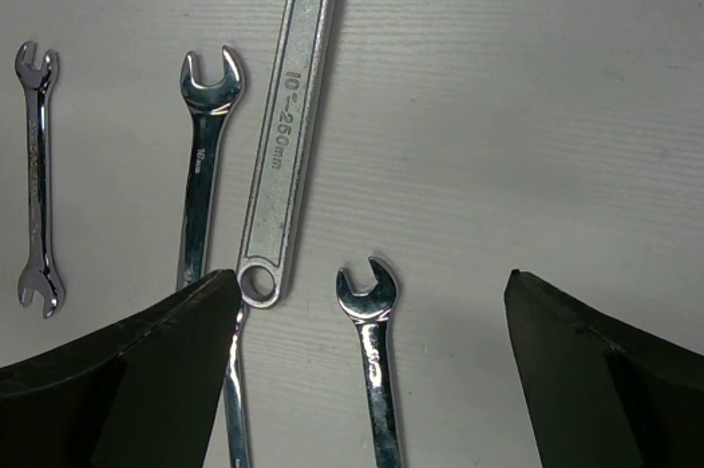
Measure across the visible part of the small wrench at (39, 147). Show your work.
Real size ≈ 12.5 cm
Opposite edges: (38, 68), (41, 294)
Size in the image = √((41 - 38)² + (294 - 68)²) = 226 px
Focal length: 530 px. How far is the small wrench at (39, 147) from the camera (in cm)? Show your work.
Distance from the camera = focal length · real size / size in the image = 530 · 12.5 / 226 = 29.3 cm
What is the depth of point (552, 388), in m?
0.108
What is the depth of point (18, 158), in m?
0.290
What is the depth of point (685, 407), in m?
0.062
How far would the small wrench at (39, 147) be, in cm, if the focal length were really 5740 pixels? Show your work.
Distance from the camera = focal length · real size / size in the image = 5740 · 12.5 / 226 = 317.5 cm
